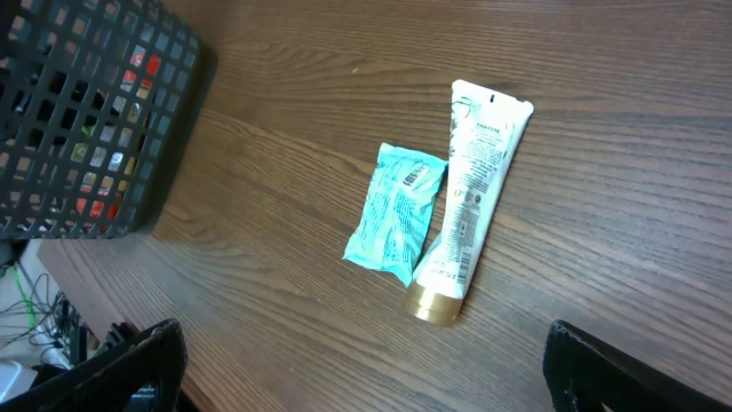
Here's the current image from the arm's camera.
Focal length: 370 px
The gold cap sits 0.222 meters from the gripper's fingertips.
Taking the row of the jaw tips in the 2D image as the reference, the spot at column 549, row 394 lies below it.
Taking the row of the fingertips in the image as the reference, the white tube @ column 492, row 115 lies above it.
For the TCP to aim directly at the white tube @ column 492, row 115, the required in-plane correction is 0.109 meters right and 0.010 meters up.
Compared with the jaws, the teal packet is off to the right.
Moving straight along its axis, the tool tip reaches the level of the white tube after 0.247 meters.
